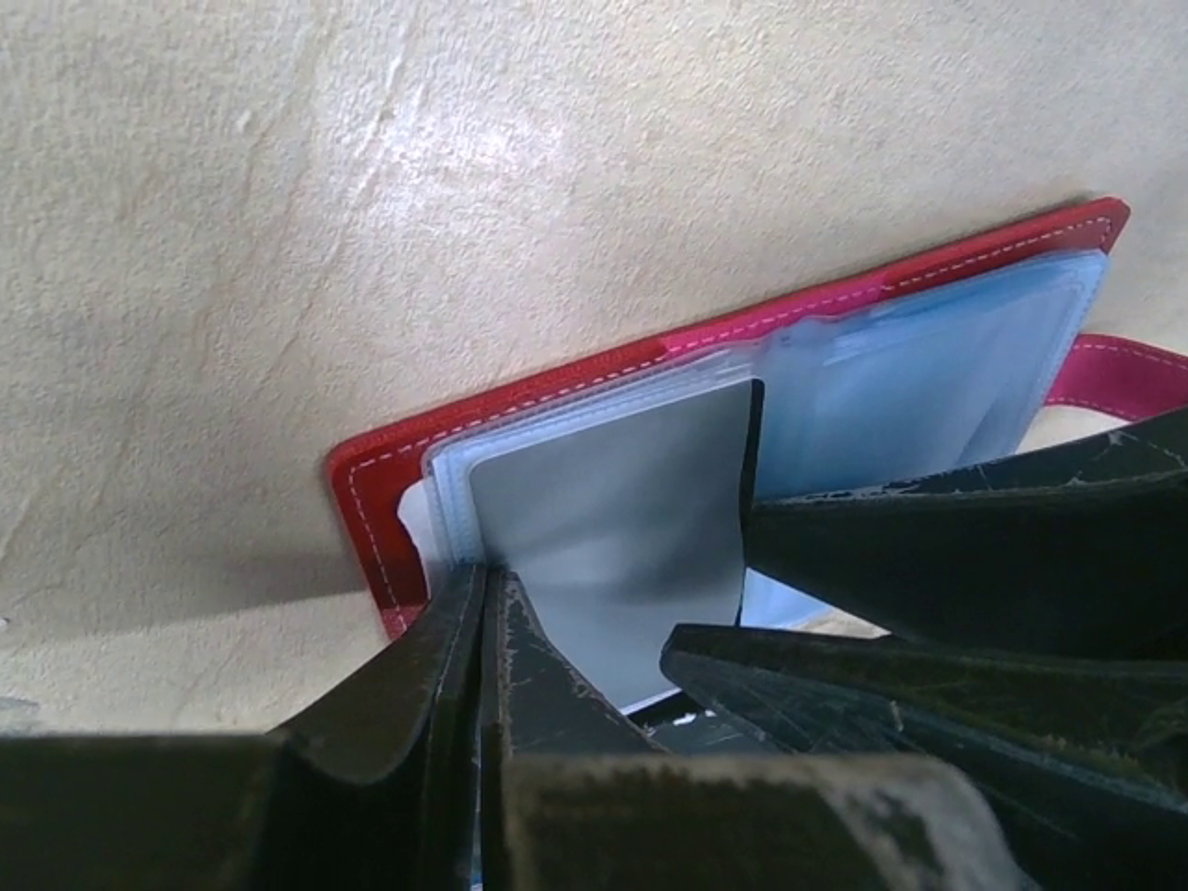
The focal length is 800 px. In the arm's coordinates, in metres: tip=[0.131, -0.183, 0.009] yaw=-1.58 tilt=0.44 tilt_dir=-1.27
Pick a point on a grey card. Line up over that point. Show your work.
Grey card: pixel (607, 505)
Going straight down, the gripper lands at: (475, 560)
Gap right in the picture ≈ 0.023 m
Gap up in the picture ≈ 0.012 m
Picture right, in the arm's axes = (cos(yaw), sin(yaw)) = (cos(-1.58), sin(-1.58)) = (-0.009, -1.000)
Picture up, in the arm's axes = (-sin(yaw), cos(yaw)) = (1.000, -0.009)
Move = gap right × picture right + gap up × picture up = 0.023 × (-0.009, -1.000) + 0.012 × (1.000, -0.009) = (0.012, -0.023) m
Goal = tip + move = (0.131, -0.183) + (0.012, -0.023) = (0.143, -0.206) m
Length of the move = √(0.012² + (-0.023)²) = 0.026 m
Lined up to begin with (within 0.02 m)? 0.026 ≥ 0.02, so no
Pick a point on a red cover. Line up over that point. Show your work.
Red cover: pixel (1127, 379)
Going straight down, the gripper lands at: (475, 560)
Gap right in the picture ≈ 0.164 m
Gap up in the picture ≈ 0.005 m
Picture right, in the arm's axes = (cos(yaw), sin(yaw)) = (cos(-1.58), sin(-1.58)) = (-0.009, -1.000)
Picture up, in the arm's axes = (-sin(yaw), cos(yaw)) = (1.000, -0.009)
Move = gap right × picture right + gap up × picture up = 0.164 × (-0.009, -1.000) + 0.005 × (1.000, -0.009) = (0.004, -0.164) m
Goal = tip + move = (0.131, -0.183) + (0.004, -0.164) = (0.135, -0.347) m
Length of the move = √(0.004² + (-0.164)²) = 0.164 m
Lined up to begin with (within 0.02 m)? 0.164 ≥ 0.02, so no
